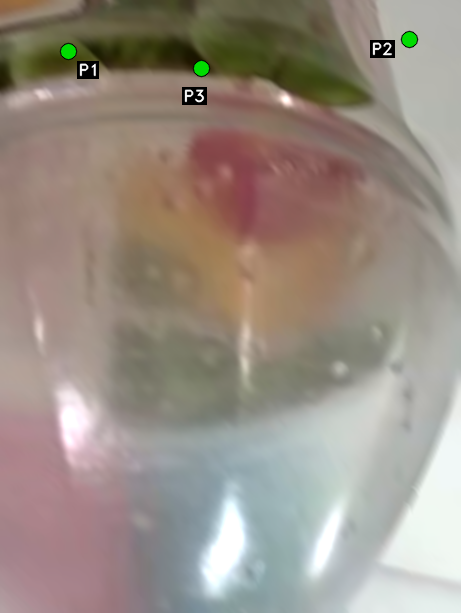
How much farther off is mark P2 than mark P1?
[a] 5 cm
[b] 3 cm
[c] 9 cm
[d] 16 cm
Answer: [d]
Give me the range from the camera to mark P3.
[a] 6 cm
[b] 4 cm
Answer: [a]
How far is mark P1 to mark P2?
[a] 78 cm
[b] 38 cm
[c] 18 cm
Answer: [c]
